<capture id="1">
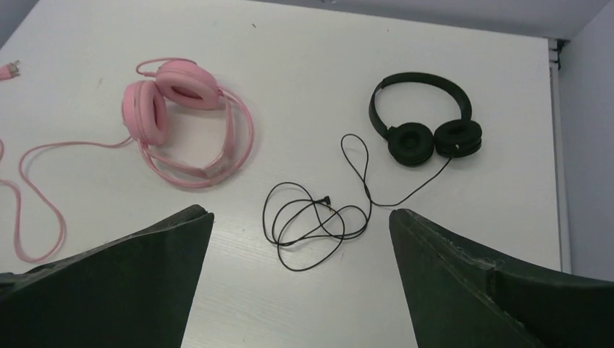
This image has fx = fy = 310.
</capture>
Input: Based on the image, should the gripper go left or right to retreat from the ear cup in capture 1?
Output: left
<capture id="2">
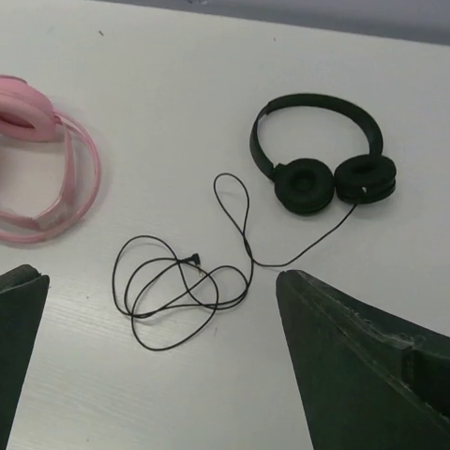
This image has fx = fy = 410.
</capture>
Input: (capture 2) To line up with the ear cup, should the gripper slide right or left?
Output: right
